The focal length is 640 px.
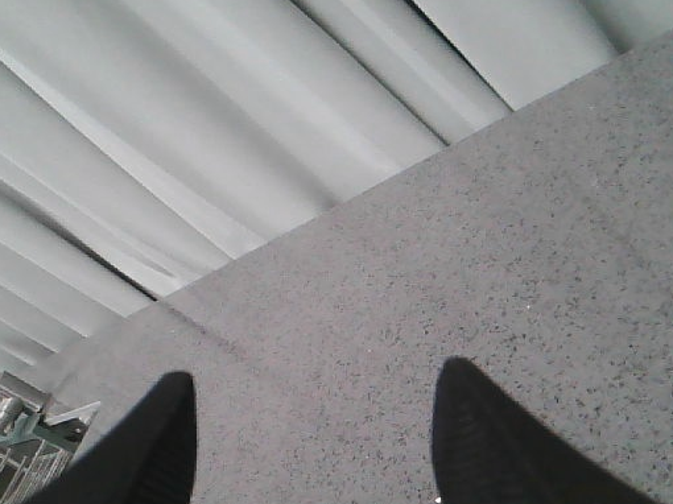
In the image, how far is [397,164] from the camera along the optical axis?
66.2cm

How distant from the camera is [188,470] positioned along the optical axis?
10.2 cm

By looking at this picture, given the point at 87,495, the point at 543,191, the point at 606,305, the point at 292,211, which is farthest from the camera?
the point at 292,211

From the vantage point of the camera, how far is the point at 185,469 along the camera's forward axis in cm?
10.0

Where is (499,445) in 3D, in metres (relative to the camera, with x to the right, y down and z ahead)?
(0.021, 0.025, 0.085)

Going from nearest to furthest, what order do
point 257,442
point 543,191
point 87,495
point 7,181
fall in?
point 87,495
point 543,191
point 257,442
point 7,181

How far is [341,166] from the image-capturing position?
0.711 meters

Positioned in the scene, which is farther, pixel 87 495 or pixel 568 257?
pixel 568 257

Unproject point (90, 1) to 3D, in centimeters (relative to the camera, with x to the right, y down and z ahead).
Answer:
(-24.6, -25.0, 63.7)

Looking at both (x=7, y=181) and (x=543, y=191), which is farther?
(x=7, y=181)

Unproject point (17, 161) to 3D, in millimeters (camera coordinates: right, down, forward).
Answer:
(-395, -112, 792)

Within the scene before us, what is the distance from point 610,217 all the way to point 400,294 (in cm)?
17.6

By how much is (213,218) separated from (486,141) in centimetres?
37.3

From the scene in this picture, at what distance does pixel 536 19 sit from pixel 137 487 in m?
0.511

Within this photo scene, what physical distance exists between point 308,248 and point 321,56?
0.219m

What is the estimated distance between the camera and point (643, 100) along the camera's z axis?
1.502 ft

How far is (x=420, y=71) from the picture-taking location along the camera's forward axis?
1.889ft

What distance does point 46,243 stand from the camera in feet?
3.317

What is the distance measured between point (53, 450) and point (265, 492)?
0.700 m

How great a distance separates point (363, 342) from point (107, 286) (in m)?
0.668

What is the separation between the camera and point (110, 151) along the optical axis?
2.477 ft

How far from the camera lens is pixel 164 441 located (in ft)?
0.294

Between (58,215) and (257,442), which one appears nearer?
(257,442)
